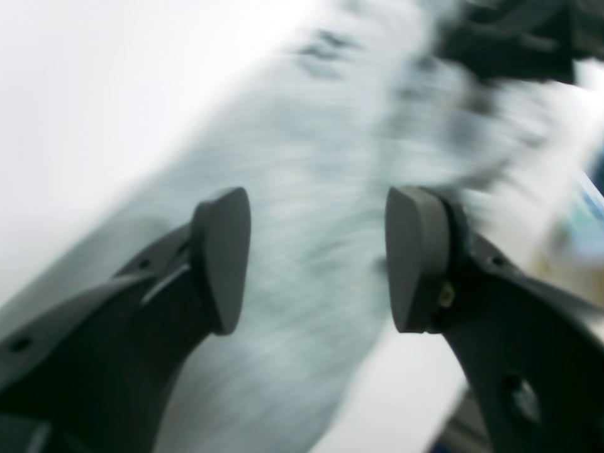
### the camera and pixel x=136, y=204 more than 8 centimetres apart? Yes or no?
Yes.

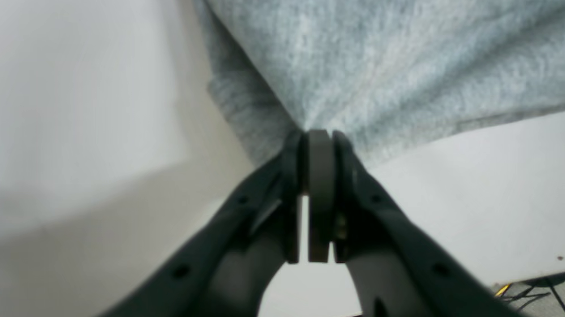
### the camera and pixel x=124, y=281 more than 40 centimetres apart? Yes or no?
No.

